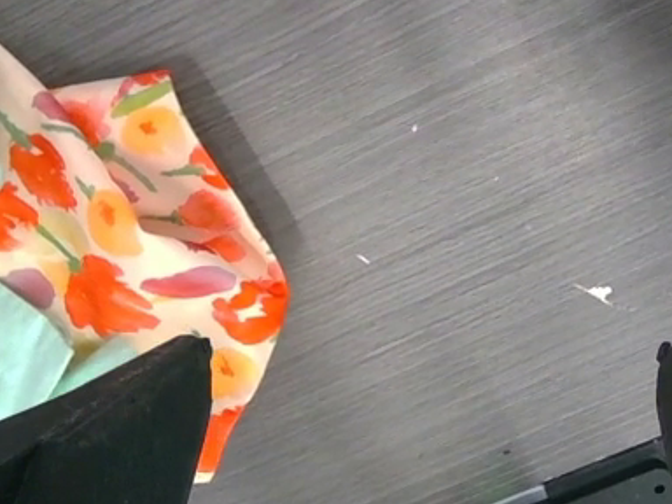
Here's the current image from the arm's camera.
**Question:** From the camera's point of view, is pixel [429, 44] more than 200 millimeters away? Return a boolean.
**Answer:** true

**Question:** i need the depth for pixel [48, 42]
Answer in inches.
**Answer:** 13.6 inches or so.

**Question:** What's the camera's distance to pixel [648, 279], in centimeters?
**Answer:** Roughly 36.7 centimeters from the viewpoint.

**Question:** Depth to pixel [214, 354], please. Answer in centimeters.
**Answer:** Estimated at 34.2 centimeters.

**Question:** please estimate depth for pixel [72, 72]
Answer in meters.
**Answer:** Approximately 0.349 meters.

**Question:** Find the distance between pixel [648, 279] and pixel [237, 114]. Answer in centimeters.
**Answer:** Around 21.6 centimeters.

